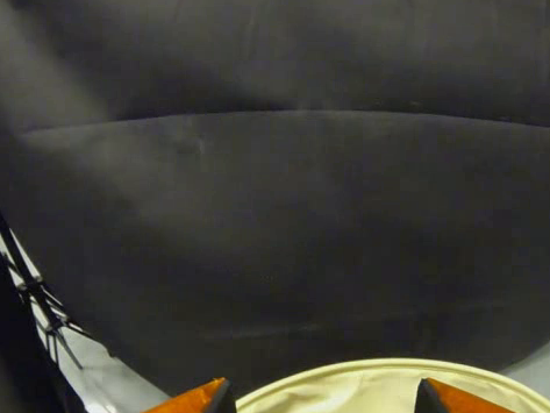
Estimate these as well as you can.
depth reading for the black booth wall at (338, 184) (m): 0.439
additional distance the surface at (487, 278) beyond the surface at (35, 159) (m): 0.132
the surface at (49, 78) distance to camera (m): 0.352
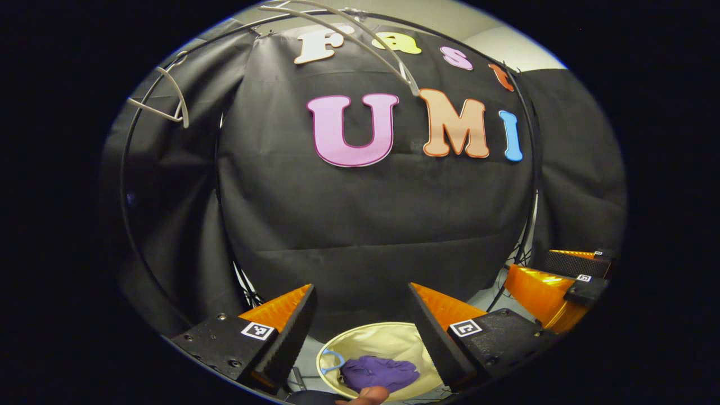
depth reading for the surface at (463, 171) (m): 0.562
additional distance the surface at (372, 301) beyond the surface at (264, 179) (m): 0.123
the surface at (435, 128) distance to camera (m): 0.519
